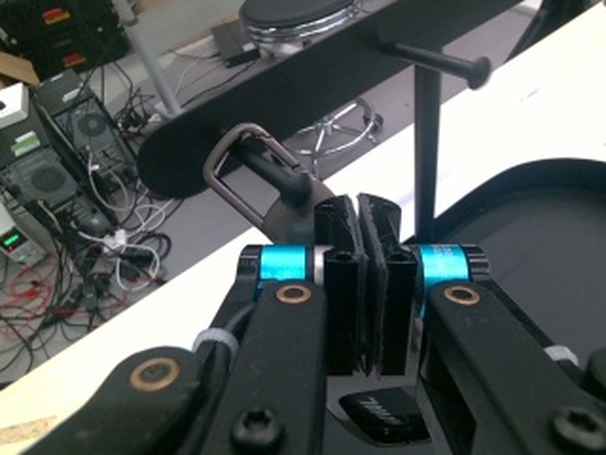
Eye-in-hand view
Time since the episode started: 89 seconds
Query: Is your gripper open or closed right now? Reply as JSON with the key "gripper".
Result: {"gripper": "closed"}
Query: what depth is the peg at <442, 61> at
(in centimetres)
Result: 12.9 cm
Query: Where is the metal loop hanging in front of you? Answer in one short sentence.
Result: It is hanging on a black peg that sticks out from the dark bar.
Query: Let me know the depth of the spot at <478, 101>. (in centimetres)
Result: 41.0 cm
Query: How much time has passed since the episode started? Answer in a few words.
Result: 89 seconds
Query: Depth estimate for the spot at <108, 292>, please. (in centimetres)
Result: 123.2 cm
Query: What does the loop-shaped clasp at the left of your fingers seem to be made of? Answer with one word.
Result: Metal
